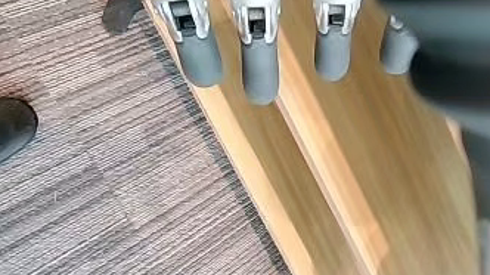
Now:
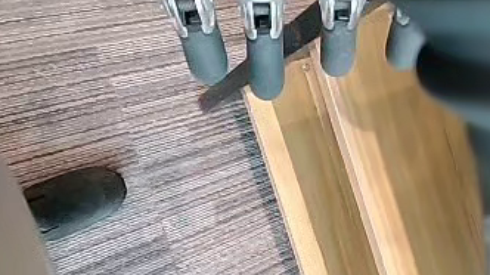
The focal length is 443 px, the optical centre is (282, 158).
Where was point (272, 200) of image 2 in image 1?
[202, 118]
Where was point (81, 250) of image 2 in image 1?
[6, 190]
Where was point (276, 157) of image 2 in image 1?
hidden
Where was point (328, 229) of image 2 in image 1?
[257, 128]
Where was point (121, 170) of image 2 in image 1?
[33, 104]
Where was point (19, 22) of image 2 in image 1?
out of view
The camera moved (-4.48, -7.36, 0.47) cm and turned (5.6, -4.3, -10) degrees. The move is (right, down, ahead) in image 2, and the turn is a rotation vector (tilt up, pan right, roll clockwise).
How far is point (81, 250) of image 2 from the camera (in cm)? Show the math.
Match in image 1: (6, 190)
Lens distortion: small
Corrected for the turn = (6, 190) rotated by (-5.6, 4.3, 10) degrees = (43, 187)
Disparity in y = 187 - 250 = -63 px
Pixels from centre = 187 - 158 = 29 px
Depth = (focal length * move down - pixels from centre * move ahead) / disparity = (443 * (-7.36) - 29 * 0.47) / (-63) = (-3260.48 - 13.63) / (-63) = -3274.11 / (-63) = 52.0 cm
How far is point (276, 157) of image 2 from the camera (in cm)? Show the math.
Match in image 1: hidden, so can't triangulate
Depth by eye ≈ 53.7 cm
